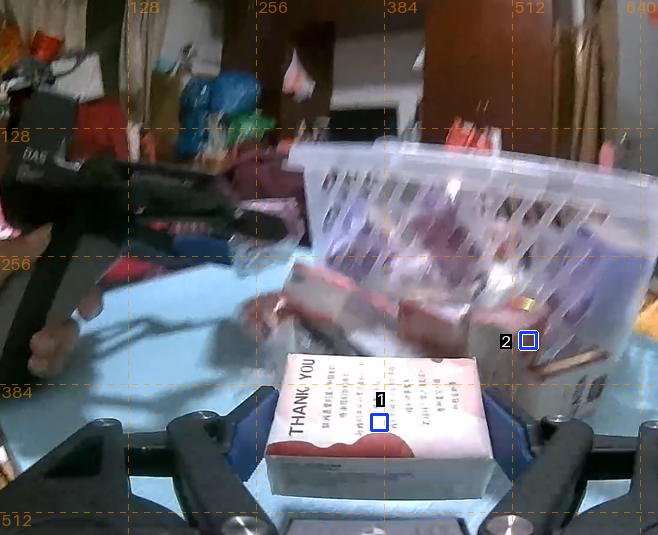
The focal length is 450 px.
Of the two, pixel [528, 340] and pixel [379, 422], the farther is pixel [528, 340].
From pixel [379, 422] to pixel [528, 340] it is 4 in.
